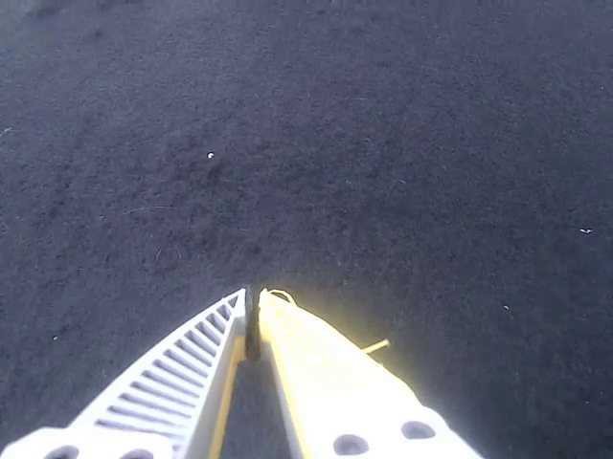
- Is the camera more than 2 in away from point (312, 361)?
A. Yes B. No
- A
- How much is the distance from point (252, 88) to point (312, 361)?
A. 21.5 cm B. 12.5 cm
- A
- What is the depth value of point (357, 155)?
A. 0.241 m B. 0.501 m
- A
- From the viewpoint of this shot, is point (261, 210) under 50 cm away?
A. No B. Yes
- B
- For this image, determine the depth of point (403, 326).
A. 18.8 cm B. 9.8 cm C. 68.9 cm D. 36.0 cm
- A
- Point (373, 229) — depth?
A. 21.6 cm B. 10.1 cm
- A
